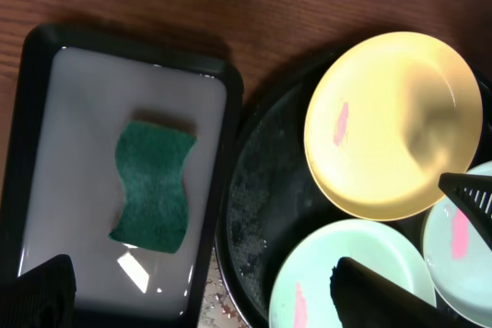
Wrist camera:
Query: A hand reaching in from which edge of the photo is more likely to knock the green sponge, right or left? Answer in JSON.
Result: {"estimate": "left"}
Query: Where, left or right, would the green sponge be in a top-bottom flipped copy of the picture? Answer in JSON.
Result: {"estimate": "left"}
